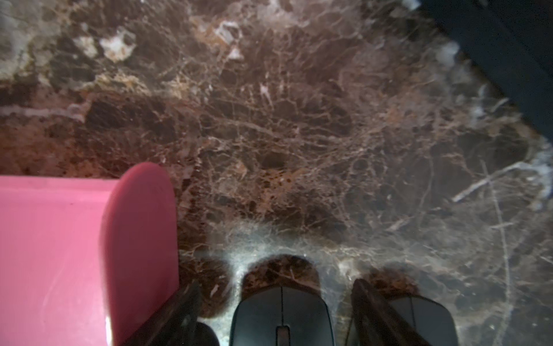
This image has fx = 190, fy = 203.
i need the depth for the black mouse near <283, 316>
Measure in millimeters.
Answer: 99 millimetres
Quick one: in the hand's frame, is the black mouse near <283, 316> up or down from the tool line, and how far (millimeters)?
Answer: down by 15 millimetres
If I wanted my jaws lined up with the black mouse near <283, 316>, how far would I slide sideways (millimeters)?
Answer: right by 4 millimetres
